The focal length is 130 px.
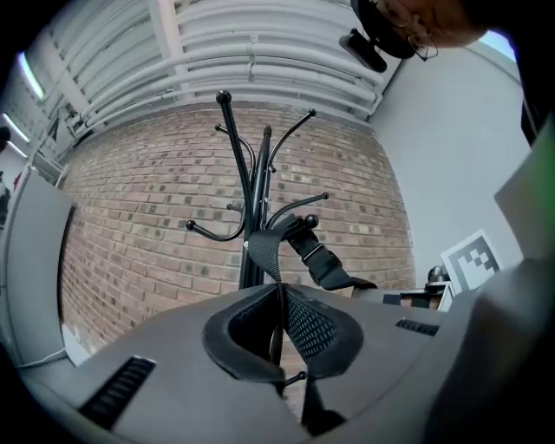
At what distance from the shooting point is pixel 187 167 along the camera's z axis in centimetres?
60.4

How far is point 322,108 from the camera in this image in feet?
3.136

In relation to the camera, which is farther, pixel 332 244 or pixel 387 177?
pixel 387 177

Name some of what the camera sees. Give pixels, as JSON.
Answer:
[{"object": "black webbing strap", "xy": [265, 252]}, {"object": "hook", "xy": [310, 223]}, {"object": "rack", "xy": [252, 173]}]

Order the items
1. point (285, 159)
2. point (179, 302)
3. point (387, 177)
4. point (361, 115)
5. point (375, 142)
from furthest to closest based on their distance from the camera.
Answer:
1. point (361, 115)
2. point (375, 142)
3. point (387, 177)
4. point (285, 159)
5. point (179, 302)

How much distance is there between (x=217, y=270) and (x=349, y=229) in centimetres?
61.4

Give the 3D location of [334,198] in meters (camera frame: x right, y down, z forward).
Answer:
(0.294, -0.114, 0.631)

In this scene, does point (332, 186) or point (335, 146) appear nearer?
point (332, 186)

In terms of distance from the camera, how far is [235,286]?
45.9 cm

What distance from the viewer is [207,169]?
61.1 cm

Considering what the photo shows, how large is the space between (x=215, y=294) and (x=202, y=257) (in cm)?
15.7

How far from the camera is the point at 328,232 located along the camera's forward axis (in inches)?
22.34

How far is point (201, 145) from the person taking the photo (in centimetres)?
66.4

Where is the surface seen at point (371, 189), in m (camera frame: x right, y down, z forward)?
(0.581, -0.190, 0.688)

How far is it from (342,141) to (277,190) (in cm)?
66.2

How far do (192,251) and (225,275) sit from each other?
0.174m

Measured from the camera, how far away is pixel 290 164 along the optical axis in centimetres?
67.0

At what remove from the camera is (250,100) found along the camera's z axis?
0.888 m
